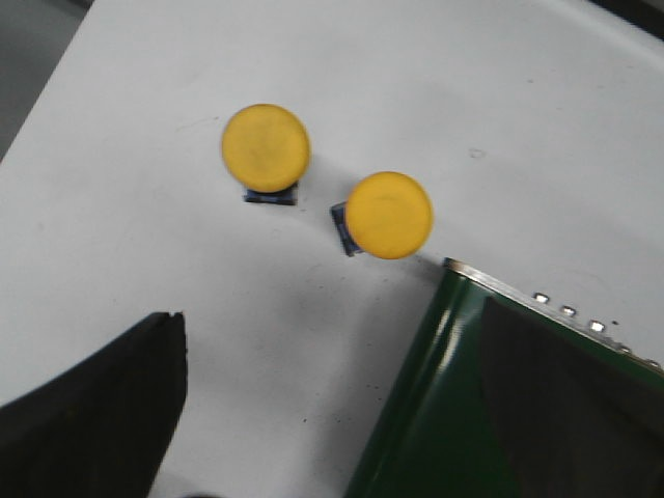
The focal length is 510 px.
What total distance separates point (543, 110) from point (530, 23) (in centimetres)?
5.4

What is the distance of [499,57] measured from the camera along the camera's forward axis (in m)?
0.305

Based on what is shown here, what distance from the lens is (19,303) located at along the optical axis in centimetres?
27.6

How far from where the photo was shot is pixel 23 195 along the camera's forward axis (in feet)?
0.918

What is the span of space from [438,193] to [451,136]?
0.035m

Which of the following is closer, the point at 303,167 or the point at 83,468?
the point at 83,468

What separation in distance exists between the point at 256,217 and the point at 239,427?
0.116 m

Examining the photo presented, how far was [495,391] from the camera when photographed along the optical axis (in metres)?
0.109

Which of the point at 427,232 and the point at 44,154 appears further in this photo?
the point at 44,154

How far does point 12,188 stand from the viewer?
280 millimetres

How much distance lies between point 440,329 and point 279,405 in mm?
110

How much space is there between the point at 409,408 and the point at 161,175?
7.10 inches

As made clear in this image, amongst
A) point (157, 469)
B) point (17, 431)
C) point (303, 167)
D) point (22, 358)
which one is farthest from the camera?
point (22, 358)

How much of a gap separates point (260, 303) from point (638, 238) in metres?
0.225

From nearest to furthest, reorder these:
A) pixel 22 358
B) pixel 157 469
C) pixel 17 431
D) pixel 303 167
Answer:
pixel 17 431
pixel 157 469
pixel 303 167
pixel 22 358

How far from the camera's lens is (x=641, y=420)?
0.224 ft

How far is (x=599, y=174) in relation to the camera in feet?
1.000

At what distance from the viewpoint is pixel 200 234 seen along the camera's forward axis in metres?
0.286

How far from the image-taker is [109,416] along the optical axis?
80 millimetres

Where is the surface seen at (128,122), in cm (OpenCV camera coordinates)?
(-11.5, -5.8, 28.7)

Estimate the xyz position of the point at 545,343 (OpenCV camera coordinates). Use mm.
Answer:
(39, 22, 94)

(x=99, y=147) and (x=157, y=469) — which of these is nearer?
(x=157, y=469)

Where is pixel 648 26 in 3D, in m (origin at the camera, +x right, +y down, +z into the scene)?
(0.193, -0.122, 0.312)
